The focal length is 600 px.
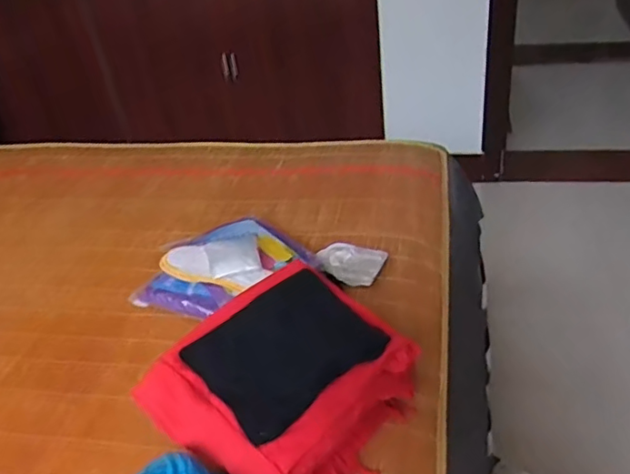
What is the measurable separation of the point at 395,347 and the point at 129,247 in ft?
2.104

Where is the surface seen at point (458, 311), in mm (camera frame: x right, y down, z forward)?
(291, 151, 1190)

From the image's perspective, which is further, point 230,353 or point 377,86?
point 377,86

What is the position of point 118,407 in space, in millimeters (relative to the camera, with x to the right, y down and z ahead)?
(-263, 229, 813)

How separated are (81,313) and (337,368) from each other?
0.535m

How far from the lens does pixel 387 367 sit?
737mm

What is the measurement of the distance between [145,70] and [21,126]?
0.551 m

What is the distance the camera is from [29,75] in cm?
240.9

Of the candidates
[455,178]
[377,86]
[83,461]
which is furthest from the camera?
[377,86]

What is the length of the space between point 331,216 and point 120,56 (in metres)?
1.538

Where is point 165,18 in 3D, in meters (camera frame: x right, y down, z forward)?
(-0.538, -0.790, 2.247)

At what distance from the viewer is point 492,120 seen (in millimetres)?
2233

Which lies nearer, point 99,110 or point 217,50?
point 217,50

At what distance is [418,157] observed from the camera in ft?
4.597

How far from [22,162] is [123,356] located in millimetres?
938

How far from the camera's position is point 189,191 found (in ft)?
4.509

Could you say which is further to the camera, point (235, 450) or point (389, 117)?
point (389, 117)

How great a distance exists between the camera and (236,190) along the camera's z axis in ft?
4.441

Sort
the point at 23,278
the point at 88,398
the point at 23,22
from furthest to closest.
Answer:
the point at 23,22 → the point at 23,278 → the point at 88,398

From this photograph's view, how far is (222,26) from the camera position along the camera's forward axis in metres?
2.174

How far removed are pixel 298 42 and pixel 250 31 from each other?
0.562ft

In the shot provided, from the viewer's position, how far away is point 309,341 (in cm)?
71.3

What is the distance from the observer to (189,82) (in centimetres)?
232.1
